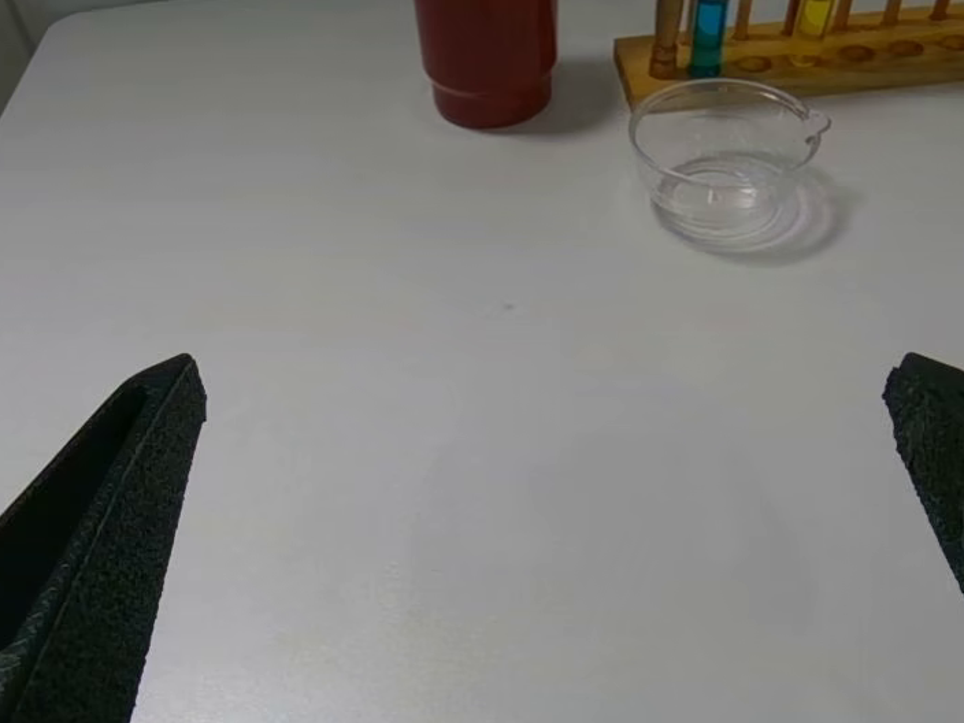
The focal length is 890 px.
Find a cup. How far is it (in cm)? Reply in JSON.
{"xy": [489, 14], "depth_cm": 44.7}
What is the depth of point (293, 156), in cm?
49.7
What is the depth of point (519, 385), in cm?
37.4
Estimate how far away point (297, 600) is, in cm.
31.8
